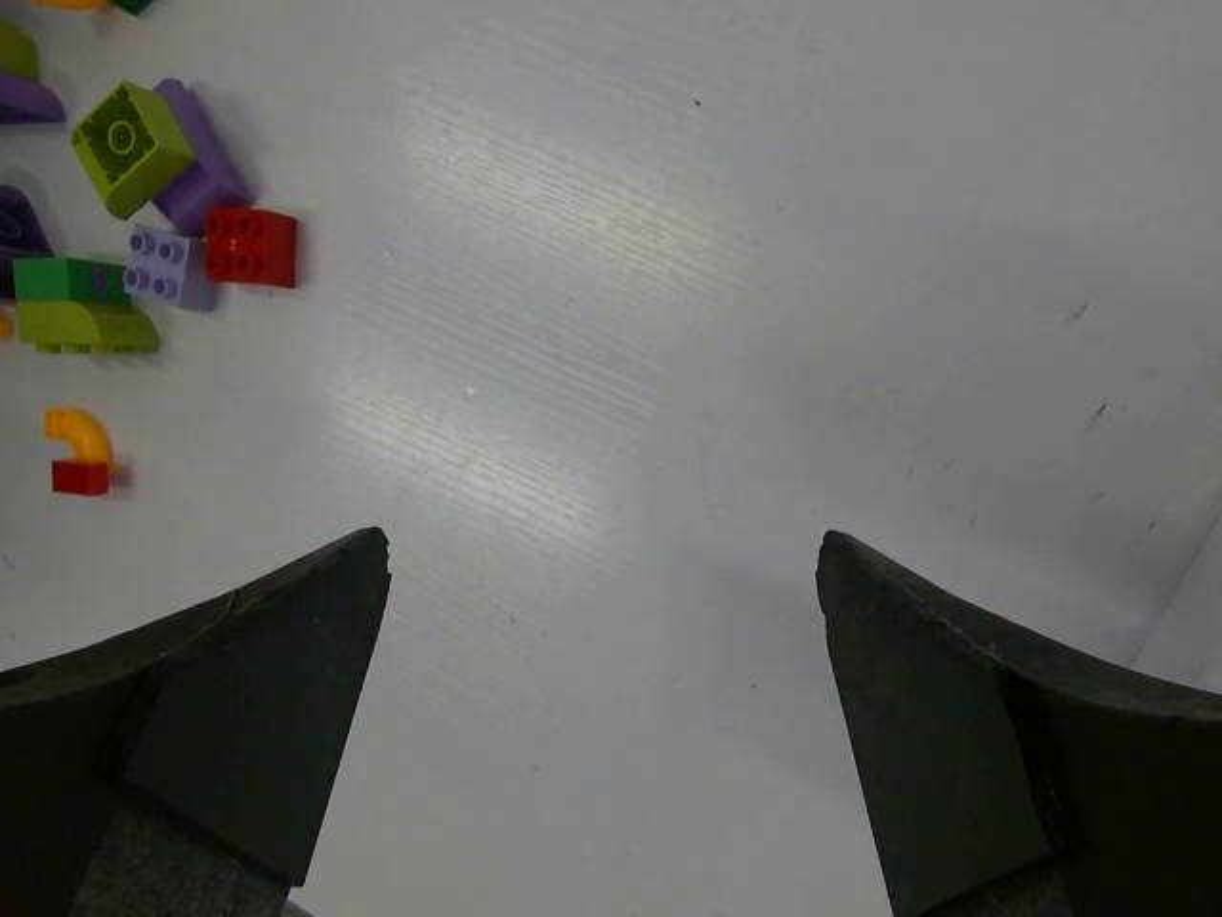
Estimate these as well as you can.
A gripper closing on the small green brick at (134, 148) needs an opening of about 0.04 metres.
